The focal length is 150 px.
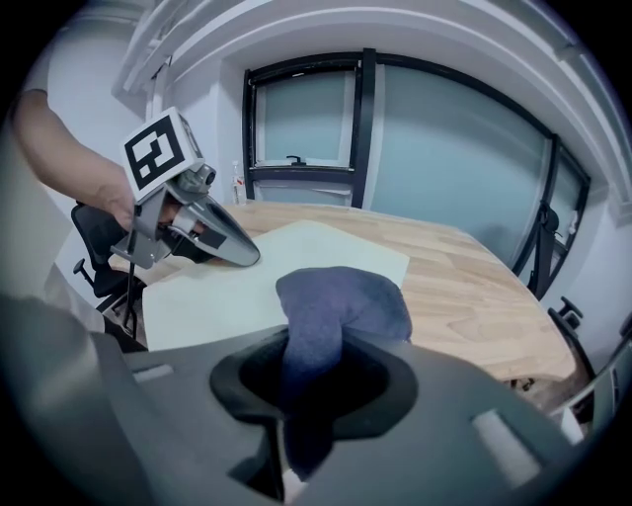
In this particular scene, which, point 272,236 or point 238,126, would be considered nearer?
point 272,236

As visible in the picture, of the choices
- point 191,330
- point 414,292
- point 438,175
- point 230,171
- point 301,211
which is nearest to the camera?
point 191,330

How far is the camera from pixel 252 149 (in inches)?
40.62

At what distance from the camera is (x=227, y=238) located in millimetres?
148

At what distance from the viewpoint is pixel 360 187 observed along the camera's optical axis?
919 mm

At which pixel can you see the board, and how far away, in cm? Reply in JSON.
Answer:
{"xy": [226, 287], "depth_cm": 15.5}

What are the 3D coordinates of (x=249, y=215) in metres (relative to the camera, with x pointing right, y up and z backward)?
(-0.277, 0.149, -0.571)

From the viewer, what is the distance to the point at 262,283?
16.5 centimetres

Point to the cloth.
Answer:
(342,302)

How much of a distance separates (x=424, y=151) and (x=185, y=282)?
4.255 feet

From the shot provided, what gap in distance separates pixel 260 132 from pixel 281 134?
0.209 metres

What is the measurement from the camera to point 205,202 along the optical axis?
0.149m

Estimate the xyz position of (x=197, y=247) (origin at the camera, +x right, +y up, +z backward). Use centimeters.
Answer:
(-16.4, 0.7, -17.2)

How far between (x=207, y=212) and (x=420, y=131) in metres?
1.243

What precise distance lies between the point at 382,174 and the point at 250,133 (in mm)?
1087

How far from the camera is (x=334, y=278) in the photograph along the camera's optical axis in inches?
5.07

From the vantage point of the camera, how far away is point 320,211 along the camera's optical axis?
2.106 feet

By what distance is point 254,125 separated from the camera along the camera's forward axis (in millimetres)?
944

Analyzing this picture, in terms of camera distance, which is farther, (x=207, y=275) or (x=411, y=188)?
(x=411, y=188)
